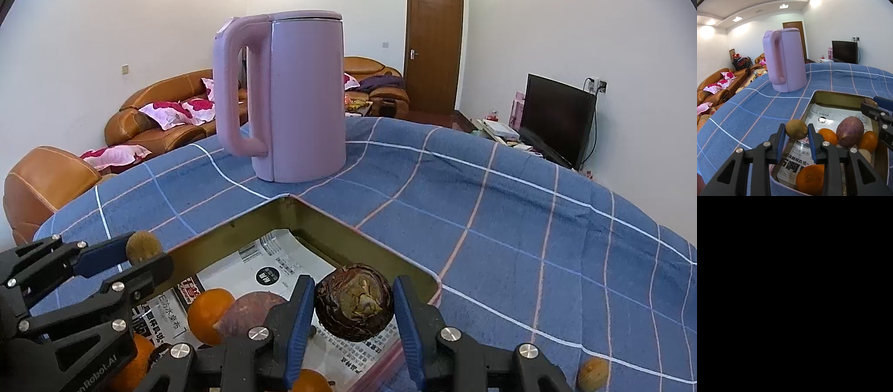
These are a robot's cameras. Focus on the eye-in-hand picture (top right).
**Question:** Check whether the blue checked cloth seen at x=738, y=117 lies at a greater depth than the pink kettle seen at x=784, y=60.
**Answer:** no

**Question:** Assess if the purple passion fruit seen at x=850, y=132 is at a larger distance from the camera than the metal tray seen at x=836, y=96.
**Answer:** no

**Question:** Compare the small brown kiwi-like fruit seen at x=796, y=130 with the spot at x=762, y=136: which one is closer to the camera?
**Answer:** the small brown kiwi-like fruit seen at x=796, y=130

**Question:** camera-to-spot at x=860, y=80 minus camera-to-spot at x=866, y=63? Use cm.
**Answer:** -82.7 cm

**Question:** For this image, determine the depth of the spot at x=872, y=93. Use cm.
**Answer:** 23.9 cm

